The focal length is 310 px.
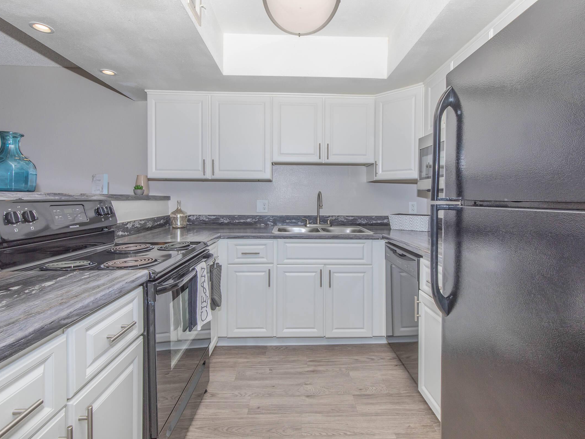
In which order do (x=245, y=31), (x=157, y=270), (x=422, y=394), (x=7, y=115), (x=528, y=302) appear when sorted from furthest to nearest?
(x=7, y=115) → (x=245, y=31) → (x=422, y=394) → (x=157, y=270) → (x=528, y=302)

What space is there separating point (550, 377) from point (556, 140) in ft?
1.43

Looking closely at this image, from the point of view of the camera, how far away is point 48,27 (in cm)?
173

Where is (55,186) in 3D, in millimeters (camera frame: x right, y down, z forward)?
(-2249, -308, 2984)

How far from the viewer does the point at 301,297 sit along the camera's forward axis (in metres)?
2.40

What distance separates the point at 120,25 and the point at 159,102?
97cm

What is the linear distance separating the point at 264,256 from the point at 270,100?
4.41 feet

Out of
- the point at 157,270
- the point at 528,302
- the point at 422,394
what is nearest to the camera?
the point at 528,302

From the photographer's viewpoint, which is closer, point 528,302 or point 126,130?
point 528,302

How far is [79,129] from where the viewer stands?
2.99 meters

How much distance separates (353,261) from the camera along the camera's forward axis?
2.39 m

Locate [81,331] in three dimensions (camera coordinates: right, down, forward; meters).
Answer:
(-0.52, 0.28, 0.78)

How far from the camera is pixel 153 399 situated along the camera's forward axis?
1.11 m

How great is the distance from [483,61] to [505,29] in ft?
0.26

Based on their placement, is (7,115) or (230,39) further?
(7,115)

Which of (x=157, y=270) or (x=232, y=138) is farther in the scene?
(x=232, y=138)

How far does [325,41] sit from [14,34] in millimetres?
2487

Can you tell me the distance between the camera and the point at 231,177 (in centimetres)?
270

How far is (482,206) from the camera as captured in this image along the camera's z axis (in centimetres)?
80

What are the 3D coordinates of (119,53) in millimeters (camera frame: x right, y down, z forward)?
(-1121, -1073, 2033)

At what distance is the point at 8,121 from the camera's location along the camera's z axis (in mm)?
2966

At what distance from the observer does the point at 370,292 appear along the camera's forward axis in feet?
7.86

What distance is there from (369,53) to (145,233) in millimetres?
2186
